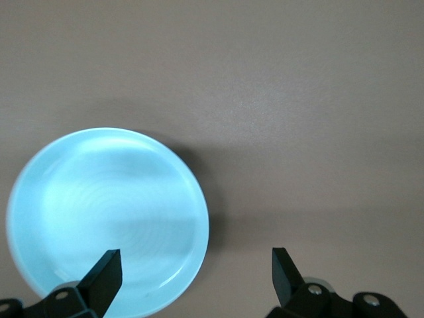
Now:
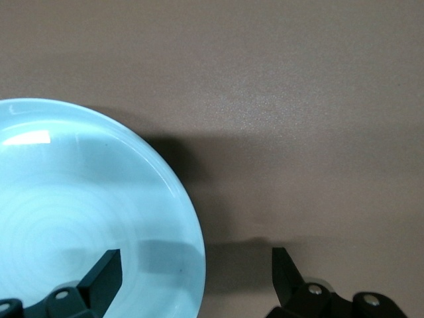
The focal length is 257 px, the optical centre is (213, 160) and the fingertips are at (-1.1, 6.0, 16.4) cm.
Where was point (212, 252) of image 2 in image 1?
[216, 221]
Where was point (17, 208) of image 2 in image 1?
[89, 194]
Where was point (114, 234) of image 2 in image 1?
[150, 211]
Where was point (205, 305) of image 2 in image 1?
[208, 258]
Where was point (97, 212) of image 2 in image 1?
[139, 197]
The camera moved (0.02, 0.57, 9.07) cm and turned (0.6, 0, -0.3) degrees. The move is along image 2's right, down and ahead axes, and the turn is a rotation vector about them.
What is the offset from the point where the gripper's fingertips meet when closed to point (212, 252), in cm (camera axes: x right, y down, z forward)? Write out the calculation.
Match in image 1: (216, 221)
Lens distortion: small
Without the rotation = (216, 221) rotated by (-0.6, 0, 0.3) degrees = (216, 224)
Disparity in y = 224 - 252 = -28 px
Pixels from centre = 224 - 160 = 64 px
Depth = (focal length · move down - pixels from centre · move ahead) / disparity = (257 · 0.57 - 64 · 9.07) / (-28) = (146.49 - 580.48) / (-28) = -433.99 / (-28) = 15.5 cm
Right of the camera = (x - centre x) · depth / focal length = (212 - 213) · 15.5 / 257 = -0.1 cm
Down from the camera = (y - centre y) · depth / focal length = (252 - 160) · 15.5 / 257 = 5.5 cm
From the fingertips = (right, down, depth) - fingertips = (-0.1, 5.5, 15.5) - (-1.1, 6.0, 16.4) = (1.0, -0.5, -0.9) cm
Would the fingertips close on that exact spot? yes
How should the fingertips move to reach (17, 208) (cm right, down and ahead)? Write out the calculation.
Match in image 1: (89, 194)
Lens distortion: small
Without the rotation = (89, 194) rotated by (-0.6, 0, 0.3) degrees = (89, 196)
Disparity in x = 89 - 17 = 72 px
Pixels from centre = 89 - 213 = -124 px
Depth = (focal length · move right - pixels from centre · move ahead) / disparity = (257 · 0.02 - (-124) · 9.07) / 72 = (5.14 - (-1124.68)) / 72 = 1129.82 / 72 = 15.7 cm
Right of the camera = (x - centre x) · depth / focal length = (17 - 213) · 15.7 / 257 = -12.0 cm
Down from the camera = (y - centre y) · depth / focal length = (208 - 160) · 15.7 / 257 = 2.9 cm
From the fingertips = (right, down, depth) - fingertips = (-12.0, 2.9, 15.7) - (-1.1, 6.0, 16.4) = (-10.9, -3.1, -0.7) cm
Would the fingertips close on that exact spot? no
